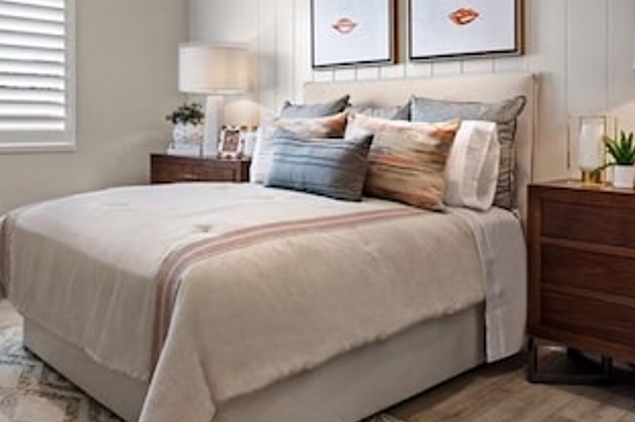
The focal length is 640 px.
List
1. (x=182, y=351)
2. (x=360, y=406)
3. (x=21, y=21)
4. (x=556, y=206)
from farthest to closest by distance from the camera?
(x=21, y=21), (x=556, y=206), (x=360, y=406), (x=182, y=351)

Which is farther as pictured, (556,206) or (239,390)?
(556,206)

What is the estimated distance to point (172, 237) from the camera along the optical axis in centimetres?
197

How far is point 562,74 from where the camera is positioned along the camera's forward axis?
315 centimetres

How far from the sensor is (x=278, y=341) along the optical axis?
6.14 feet

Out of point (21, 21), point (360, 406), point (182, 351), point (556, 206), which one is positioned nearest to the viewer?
point (182, 351)

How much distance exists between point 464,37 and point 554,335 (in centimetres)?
157

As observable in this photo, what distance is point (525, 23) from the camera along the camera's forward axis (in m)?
3.25

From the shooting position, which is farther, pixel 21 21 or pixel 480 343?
pixel 21 21

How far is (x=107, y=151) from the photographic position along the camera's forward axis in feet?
15.3

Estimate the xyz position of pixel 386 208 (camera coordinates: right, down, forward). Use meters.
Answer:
(0.27, -0.01, 2.62)

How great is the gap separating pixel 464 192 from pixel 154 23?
309 centimetres

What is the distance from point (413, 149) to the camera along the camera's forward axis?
2.86 meters

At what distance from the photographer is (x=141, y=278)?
184 centimetres

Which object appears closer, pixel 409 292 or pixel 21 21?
pixel 409 292

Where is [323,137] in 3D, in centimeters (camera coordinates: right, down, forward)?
(2, -37, 324)

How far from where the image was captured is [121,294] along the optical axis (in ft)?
6.25

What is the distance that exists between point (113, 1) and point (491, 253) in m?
3.36

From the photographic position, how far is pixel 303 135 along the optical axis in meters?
3.26

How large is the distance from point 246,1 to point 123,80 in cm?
110

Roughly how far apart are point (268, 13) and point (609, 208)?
2.75m

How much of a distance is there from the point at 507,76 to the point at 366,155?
2.91 feet

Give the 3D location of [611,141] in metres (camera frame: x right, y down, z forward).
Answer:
(1.21, -0.30, 2.86)
